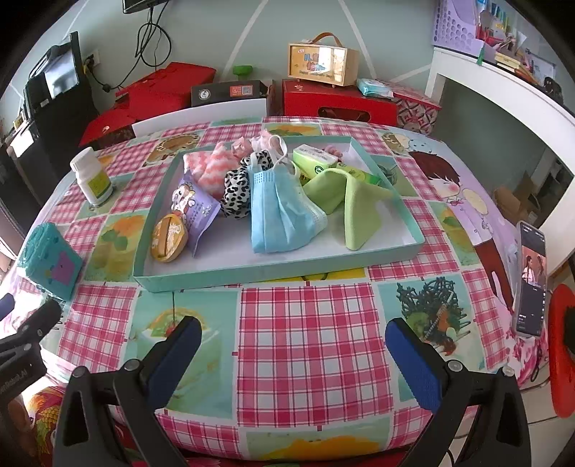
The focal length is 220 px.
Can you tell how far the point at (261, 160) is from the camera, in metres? 0.228 metres.
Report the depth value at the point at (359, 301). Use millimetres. Maybe 192 millimetres.
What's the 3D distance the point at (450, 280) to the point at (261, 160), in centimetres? About 25.1 centimetres apart.
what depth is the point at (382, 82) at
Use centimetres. Its depth is about 55.6 centimetres.
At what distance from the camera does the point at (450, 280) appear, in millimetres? 200 millimetres.
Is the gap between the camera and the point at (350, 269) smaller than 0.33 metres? Yes.
